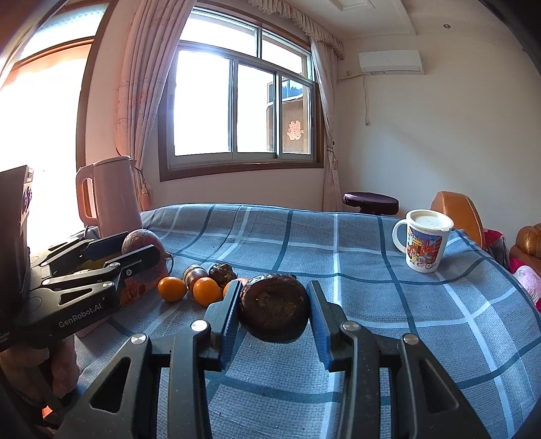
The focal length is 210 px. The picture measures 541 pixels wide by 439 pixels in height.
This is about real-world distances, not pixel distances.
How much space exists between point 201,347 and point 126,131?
124.0 centimetres

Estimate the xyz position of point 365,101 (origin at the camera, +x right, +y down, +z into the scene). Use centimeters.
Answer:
(113.5, -161.2, 198.4)

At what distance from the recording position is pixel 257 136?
1.740 metres

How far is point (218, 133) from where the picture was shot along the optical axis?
1.459m

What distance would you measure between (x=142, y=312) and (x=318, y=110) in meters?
2.527

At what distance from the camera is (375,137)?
207.7cm

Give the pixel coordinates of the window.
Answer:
(243,108)

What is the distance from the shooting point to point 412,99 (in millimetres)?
1577

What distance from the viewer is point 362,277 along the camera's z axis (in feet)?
1.031

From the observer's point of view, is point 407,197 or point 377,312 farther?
point 407,197

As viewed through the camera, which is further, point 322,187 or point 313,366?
point 322,187

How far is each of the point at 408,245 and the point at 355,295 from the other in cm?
16.7

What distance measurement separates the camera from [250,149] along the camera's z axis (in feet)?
5.664

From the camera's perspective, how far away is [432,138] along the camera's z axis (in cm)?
158.6

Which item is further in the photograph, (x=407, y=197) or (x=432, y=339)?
(x=407, y=197)

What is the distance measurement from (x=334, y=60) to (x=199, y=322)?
2.993 meters

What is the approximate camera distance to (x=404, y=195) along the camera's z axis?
2031 mm

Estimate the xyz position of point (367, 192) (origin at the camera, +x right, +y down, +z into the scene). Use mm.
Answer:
(1053, -442, 2123)
